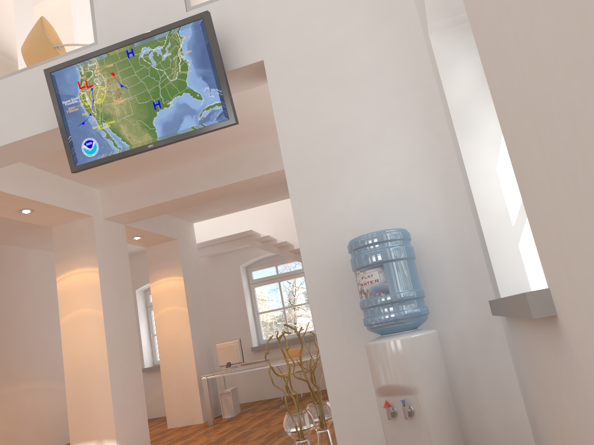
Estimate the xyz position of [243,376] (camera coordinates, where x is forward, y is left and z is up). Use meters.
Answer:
(10.00, 1.04, -3.00)

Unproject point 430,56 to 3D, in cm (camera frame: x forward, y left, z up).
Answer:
(333, -87, 108)

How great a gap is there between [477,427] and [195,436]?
4.82 meters

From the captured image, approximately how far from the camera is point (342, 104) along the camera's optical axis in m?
3.53

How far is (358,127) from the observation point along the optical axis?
3.47 metres

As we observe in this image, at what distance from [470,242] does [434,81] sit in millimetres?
1083

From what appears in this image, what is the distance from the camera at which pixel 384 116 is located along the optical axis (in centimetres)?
344

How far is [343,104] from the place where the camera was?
3.53 metres

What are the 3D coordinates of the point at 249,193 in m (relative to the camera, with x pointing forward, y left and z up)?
(8.29, 0.77, 0.47)

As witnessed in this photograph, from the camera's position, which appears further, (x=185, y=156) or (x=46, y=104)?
(x=185, y=156)

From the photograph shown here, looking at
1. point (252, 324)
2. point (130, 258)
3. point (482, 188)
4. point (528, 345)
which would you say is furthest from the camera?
point (130, 258)

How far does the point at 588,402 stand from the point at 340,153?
7.70 ft

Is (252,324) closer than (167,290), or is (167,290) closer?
(167,290)

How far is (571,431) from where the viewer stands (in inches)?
67.9

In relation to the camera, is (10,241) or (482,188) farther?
(10,241)

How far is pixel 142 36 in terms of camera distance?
12.3 feet

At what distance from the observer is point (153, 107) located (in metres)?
3.79

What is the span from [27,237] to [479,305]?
7.63 metres

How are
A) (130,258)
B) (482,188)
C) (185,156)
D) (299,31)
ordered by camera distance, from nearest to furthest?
(482,188) < (299,31) < (185,156) < (130,258)

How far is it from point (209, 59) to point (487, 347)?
2660mm

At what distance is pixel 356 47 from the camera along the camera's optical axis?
3572 mm

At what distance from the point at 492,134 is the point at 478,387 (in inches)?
57.8

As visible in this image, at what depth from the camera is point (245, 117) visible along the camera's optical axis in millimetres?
5548
